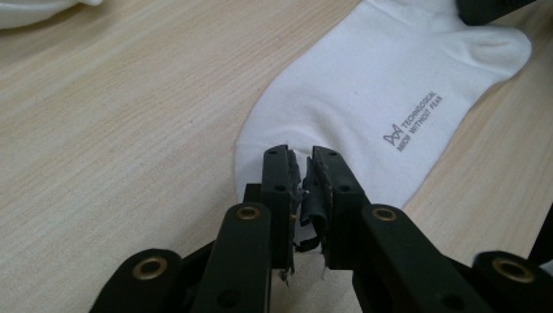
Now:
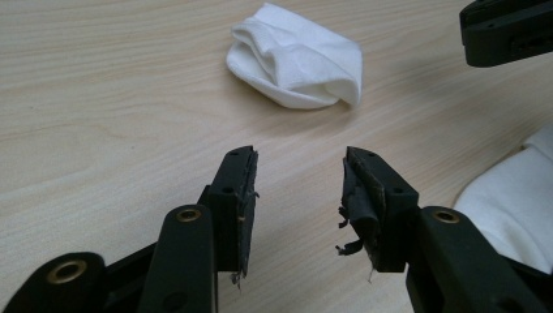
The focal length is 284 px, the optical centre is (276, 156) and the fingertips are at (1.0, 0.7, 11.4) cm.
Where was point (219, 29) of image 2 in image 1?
out of view
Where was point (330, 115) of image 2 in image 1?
[72, 27]
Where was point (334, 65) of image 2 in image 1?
out of view
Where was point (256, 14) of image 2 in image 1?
out of view
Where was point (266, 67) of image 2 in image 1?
out of view
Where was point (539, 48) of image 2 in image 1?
out of view
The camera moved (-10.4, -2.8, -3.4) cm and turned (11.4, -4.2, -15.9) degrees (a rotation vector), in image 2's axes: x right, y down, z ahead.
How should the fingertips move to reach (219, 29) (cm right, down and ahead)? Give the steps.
Match in image 1: out of view, so can't triangulate
Estimated depth ≈ 20.4 cm
Right of the camera = (x - centre x) × depth / focal length = (219 - 276) × 20.4 / 284 = -4.1 cm
Down from the camera = (y - centre y) × depth / focal length = (29 - 156) × 20.4 / 284 = -9.1 cm
From the fingertips = (right, down, depth) - fingertips = (-4.1, -9.1, 20.4) - (1.0, 0.7, 11.4) = (-5.1, -9.8, 9.0) cm
Between the fingers? no
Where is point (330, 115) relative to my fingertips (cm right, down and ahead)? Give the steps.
Match in image 1: (72, 27)
Lens distortion: small
Without the rotation = (72, 27) rotated by (-11.4, 4.2, 15.9) degrees = (146, 52)
Disparity in x = 146 - 330 = -184 px
Pixels from centre = 146 - 276 = -130 px
Depth = (focal length × move right - pixels from centre × move ahead) / disparity = (284 × (-10.4) - (-130) × (-3.4)) / (-184) = (-2953.6 - 442) / (-184) = -3395.6 / (-184) = 18.5 cm
Right of the camera = (x - centre x) × depth / focal length = (330 - 276) × 18.5 / 284 = 3.5 cm
Down from the camera = (y - centre y) × depth / focal length = (115 - 156) × 18.5 / 284 = -2.7 cm
From the fingertips = (right, down, depth) - fingertips = (3.5, -2.7, 18.5) - (1.0, 0.7, 11.4) = (2.5, -3.4, 7.1) cm
Between the fingers? no
